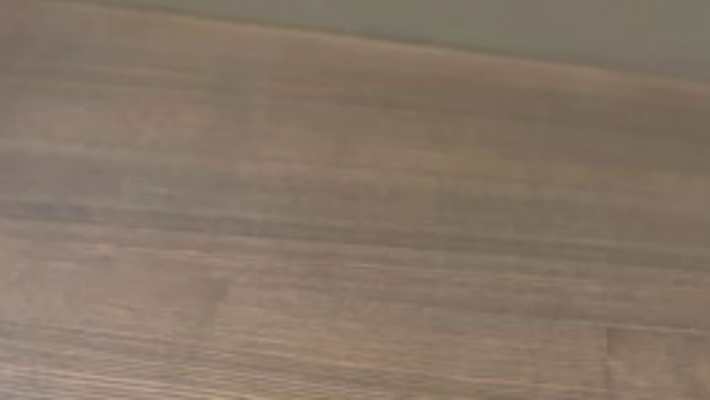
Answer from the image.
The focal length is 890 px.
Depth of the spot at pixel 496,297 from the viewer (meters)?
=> 0.388 m or so.
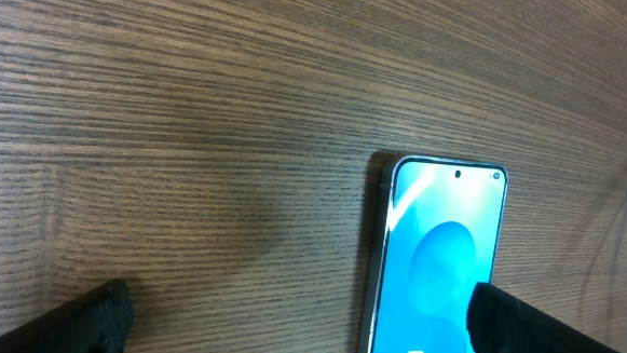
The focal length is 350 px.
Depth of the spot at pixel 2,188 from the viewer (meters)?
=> 0.082 m or so.
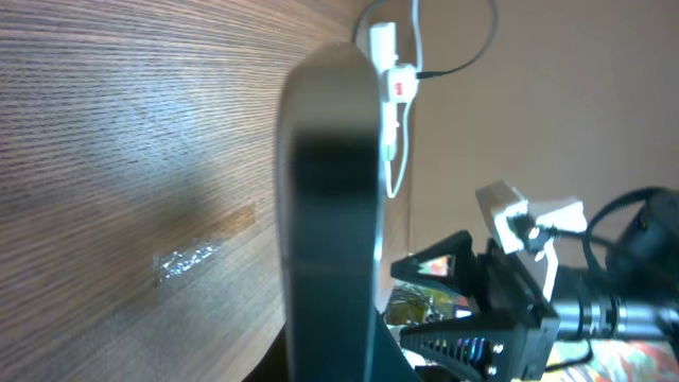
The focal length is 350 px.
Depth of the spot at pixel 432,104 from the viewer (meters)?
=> 0.851 m or so.
